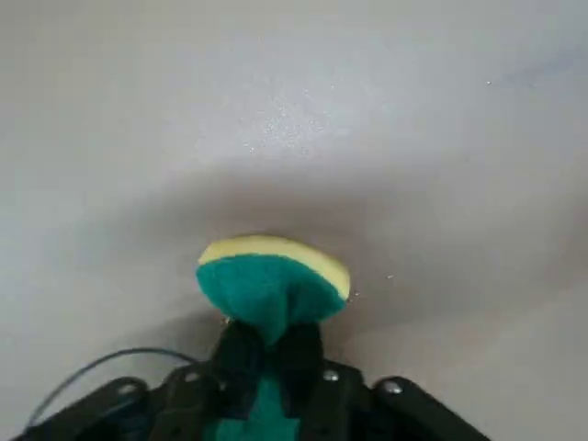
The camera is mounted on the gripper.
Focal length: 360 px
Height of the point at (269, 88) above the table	0.0 centimeters
